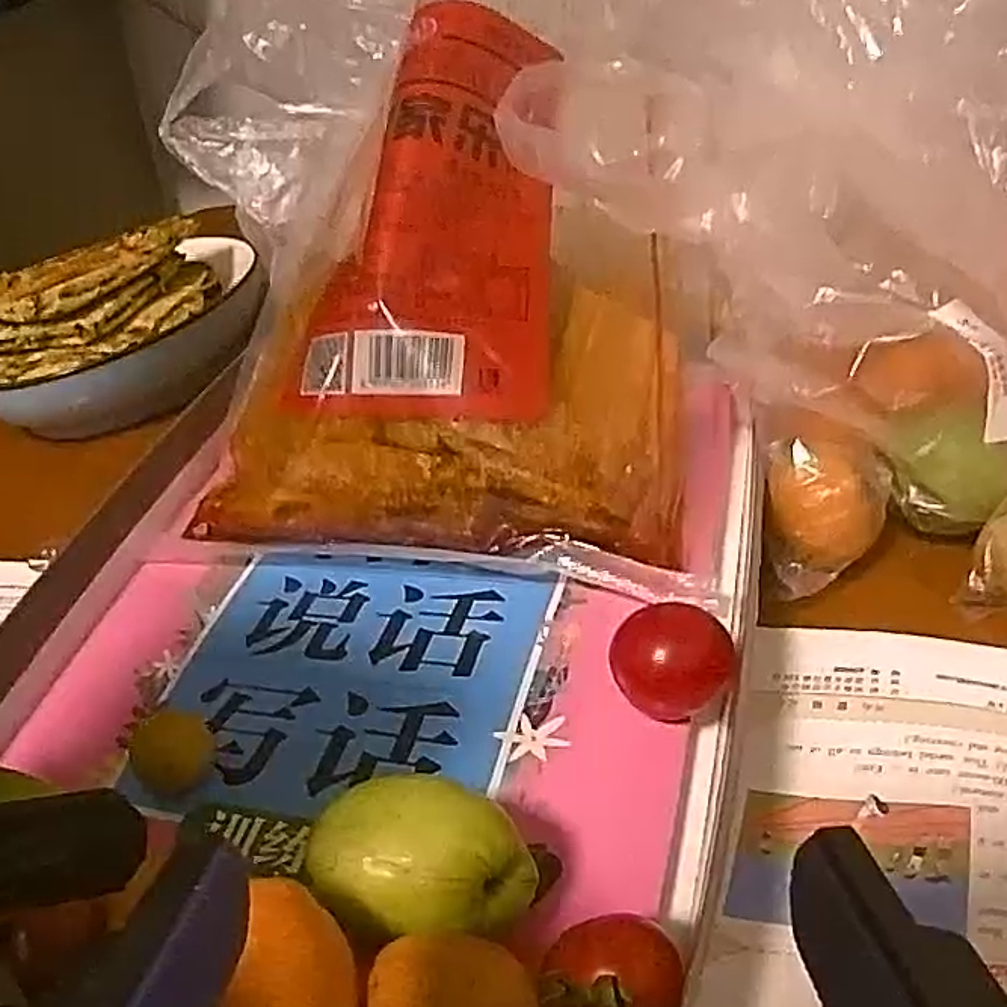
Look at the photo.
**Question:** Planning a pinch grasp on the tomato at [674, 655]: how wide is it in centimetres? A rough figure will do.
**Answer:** 3 cm.

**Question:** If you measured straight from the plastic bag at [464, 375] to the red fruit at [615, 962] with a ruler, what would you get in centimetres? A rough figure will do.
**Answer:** 18 cm.

